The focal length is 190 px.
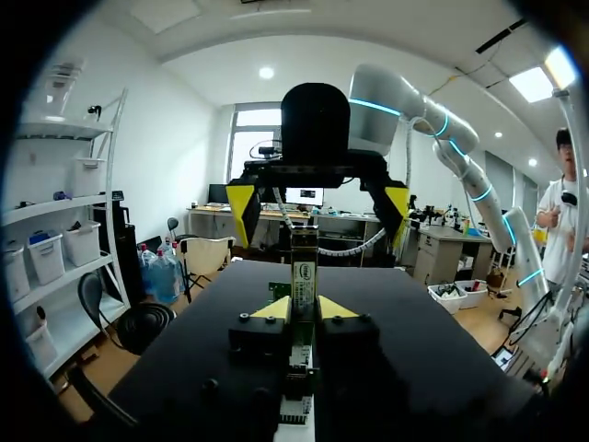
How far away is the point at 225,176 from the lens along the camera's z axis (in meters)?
3.136

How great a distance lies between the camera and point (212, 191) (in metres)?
3.042

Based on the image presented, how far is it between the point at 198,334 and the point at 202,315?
0.070 m

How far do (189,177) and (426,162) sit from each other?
3.831 m

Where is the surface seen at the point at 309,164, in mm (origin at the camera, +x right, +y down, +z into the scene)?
(6, -59, 182)

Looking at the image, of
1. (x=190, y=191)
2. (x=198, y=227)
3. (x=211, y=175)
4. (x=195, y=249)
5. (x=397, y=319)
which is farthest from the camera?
(x=211, y=175)

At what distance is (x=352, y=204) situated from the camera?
3004mm

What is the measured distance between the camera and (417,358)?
25.3 cm

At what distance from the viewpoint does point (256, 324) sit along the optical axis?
7.5 centimetres

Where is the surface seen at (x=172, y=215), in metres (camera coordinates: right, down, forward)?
(-1.789, -0.126, 2.211)

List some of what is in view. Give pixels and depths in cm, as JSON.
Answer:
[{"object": "small silver optical module", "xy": [304, 273], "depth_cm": 10.7}]

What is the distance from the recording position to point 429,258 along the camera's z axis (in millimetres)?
1691

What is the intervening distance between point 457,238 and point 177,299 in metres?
2.891

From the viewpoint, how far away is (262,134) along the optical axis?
304.0 centimetres

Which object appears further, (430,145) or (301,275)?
(430,145)

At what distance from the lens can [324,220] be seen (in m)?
2.944

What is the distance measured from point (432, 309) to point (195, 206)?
2.952m

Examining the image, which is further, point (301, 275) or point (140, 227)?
point (140, 227)
